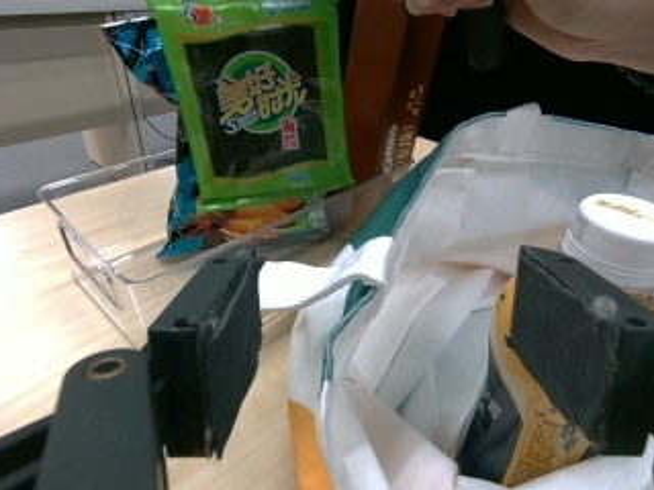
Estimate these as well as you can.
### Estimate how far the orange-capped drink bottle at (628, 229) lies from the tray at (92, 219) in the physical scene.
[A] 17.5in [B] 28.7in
A

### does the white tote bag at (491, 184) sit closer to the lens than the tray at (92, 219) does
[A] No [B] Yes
B

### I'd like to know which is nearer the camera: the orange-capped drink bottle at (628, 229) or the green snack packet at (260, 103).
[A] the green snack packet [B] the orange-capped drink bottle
B

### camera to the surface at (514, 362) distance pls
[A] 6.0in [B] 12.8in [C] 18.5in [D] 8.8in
A

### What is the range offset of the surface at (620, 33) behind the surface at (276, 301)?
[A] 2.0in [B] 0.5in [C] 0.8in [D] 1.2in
A

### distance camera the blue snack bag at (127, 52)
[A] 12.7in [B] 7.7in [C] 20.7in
A

